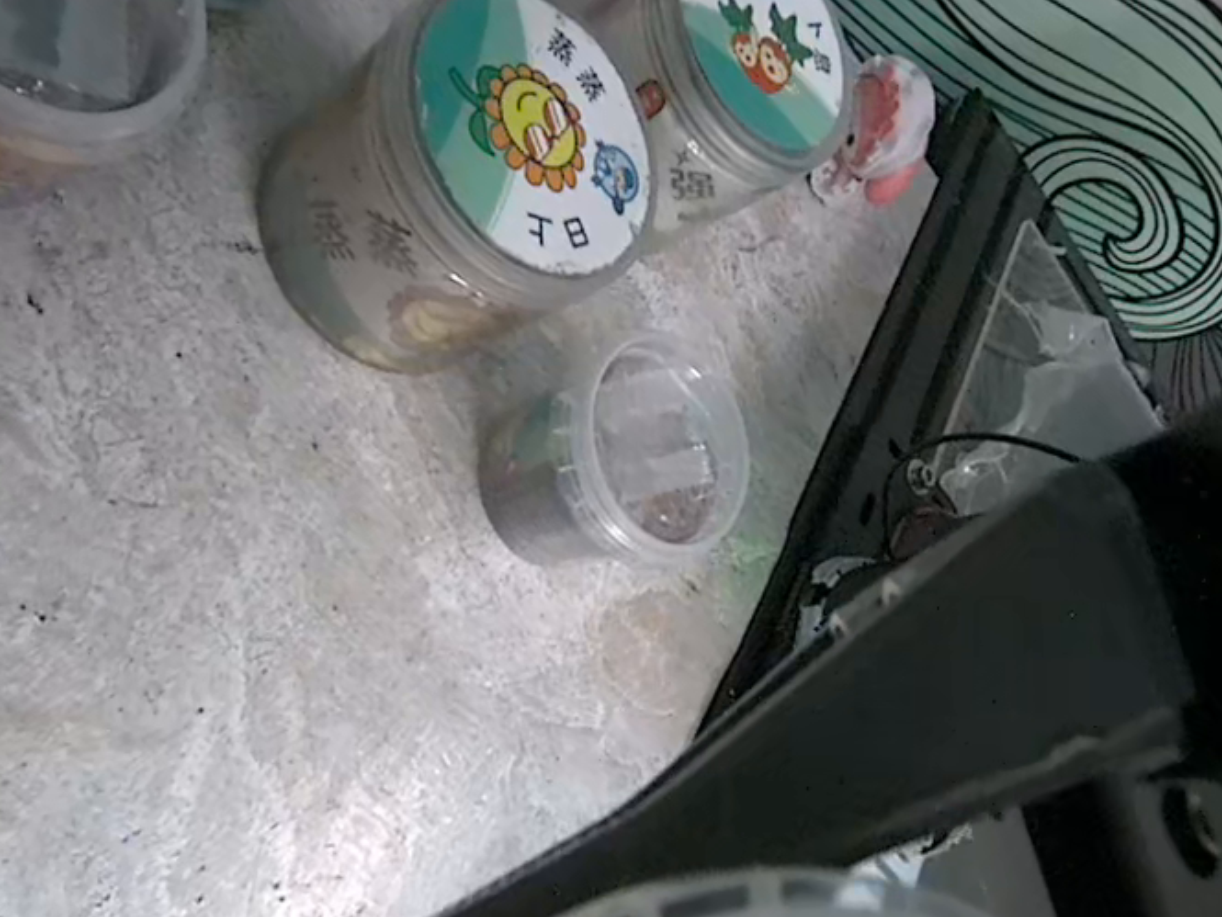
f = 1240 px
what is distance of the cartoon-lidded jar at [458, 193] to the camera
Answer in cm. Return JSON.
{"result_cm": 31.2}
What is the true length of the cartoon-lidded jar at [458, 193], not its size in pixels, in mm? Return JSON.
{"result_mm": 112}
